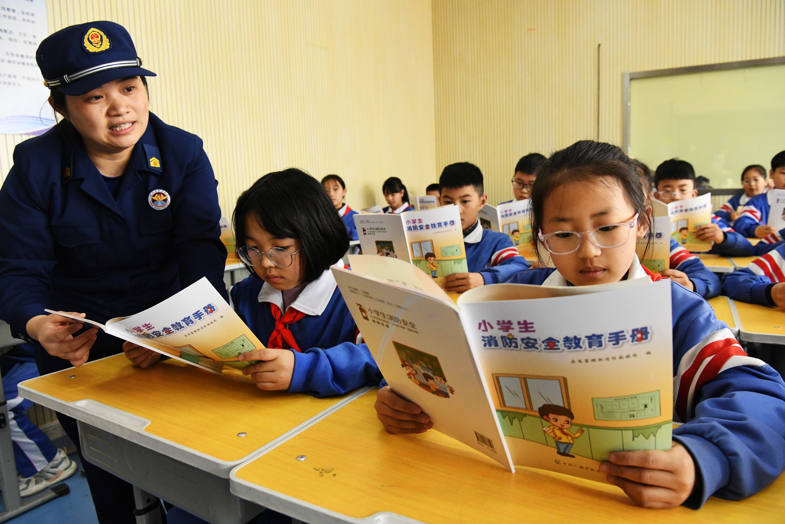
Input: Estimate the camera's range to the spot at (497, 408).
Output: 716 mm
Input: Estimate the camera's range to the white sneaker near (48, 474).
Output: 1788 mm
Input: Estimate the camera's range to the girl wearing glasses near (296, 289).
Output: 1214 mm
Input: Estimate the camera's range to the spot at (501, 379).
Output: 691 mm
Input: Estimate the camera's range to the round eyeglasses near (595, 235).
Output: 898 mm
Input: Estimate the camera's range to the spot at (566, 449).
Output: 705 mm
